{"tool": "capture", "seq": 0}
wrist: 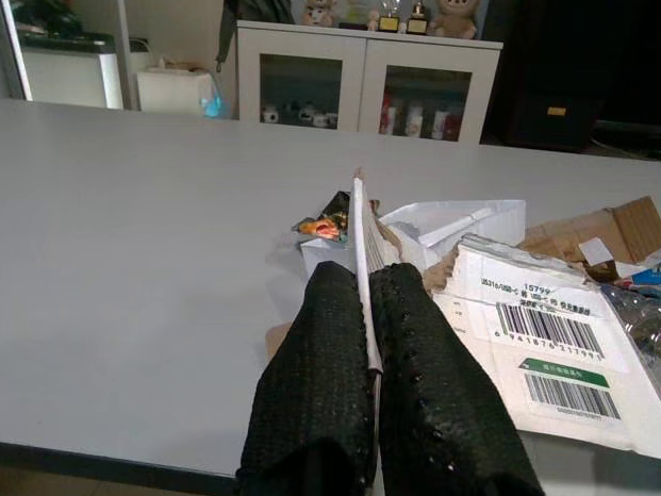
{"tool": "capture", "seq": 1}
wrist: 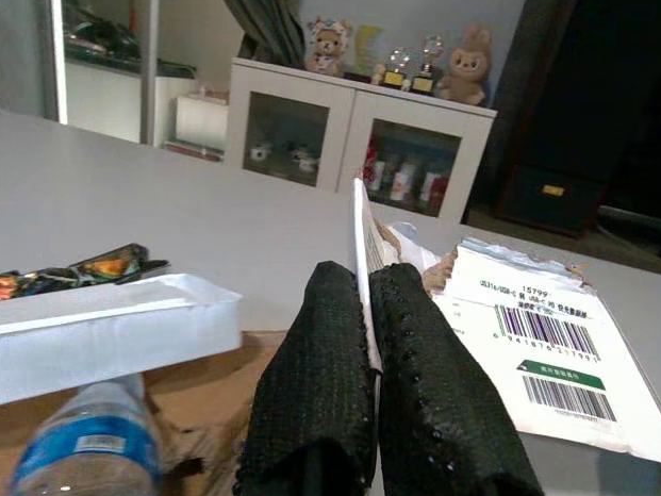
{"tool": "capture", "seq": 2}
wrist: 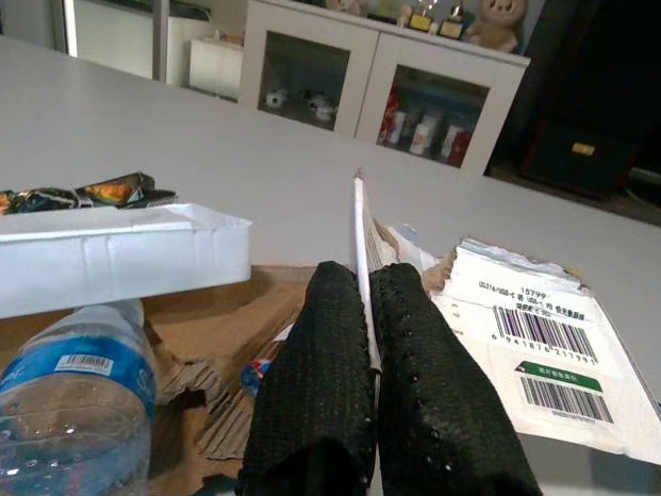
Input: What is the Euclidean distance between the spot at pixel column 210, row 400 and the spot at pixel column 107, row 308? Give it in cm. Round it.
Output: About 5 centimeters, straight-line.
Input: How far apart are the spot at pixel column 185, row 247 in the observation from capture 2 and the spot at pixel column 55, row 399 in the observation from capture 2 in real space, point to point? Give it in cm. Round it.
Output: My estimate is 11 centimeters.
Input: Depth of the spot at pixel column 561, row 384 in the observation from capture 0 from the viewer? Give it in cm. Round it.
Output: Somewhere near 13 centimeters.
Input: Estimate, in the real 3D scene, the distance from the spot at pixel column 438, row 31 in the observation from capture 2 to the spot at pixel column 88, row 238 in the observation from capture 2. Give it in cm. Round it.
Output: About 121 centimeters.
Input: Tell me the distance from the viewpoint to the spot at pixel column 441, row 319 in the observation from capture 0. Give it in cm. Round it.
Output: Around 7 centimeters.
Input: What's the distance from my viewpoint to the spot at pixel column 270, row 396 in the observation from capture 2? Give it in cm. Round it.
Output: Maybe 6 centimeters.
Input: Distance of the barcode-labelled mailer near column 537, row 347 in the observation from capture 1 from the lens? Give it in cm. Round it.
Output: 14 centimeters, roughly.
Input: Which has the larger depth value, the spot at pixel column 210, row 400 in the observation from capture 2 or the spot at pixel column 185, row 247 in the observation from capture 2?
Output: The spot at pixel column 185, row 247 in the observation from capture 2, I'd say.
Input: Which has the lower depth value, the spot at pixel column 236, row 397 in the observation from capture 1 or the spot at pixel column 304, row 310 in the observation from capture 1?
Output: The spot at pixel column 304, row 310 in the observation from capture 1 is the nearer one.
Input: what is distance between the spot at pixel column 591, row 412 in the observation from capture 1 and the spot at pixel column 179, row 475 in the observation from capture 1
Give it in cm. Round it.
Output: 16 centimeters
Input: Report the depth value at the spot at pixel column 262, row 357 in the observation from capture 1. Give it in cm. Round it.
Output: I'd say 27 centimeters.
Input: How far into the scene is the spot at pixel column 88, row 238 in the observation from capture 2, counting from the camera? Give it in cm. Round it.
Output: Maybe 19 centimeters.
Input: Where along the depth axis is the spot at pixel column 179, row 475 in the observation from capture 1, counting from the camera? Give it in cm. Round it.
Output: It's roughly 19 centimeters from the lens.
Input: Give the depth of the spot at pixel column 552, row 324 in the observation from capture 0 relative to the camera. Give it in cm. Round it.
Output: 16 centimeters or so.
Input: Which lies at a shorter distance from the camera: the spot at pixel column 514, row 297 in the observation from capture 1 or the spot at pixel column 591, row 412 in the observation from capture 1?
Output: The spot at pixel column 591, row 412 in the observation from capture 1 is nearer.
